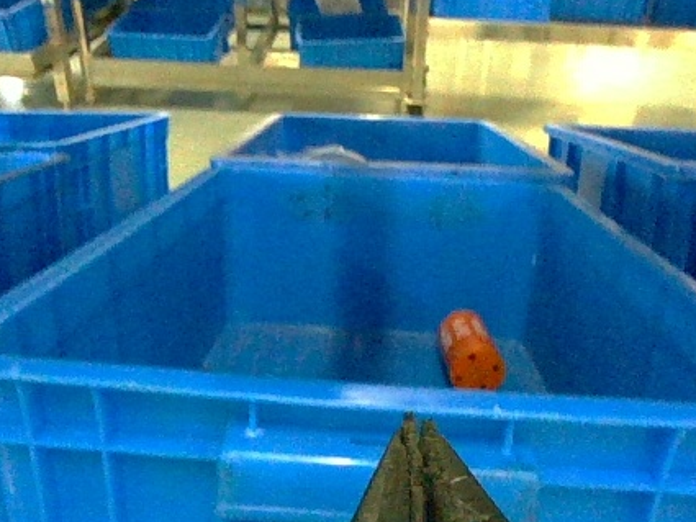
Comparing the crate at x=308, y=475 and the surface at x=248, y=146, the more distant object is the surface at x=248, y=146.
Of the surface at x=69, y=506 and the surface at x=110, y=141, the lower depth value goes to the surface at x=69, y=506.
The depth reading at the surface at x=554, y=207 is 568mm.
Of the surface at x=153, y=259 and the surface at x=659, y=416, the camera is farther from the surface at x=153, y=259.
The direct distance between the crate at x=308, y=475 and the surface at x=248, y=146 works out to 598mm.
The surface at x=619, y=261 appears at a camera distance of 413mm.
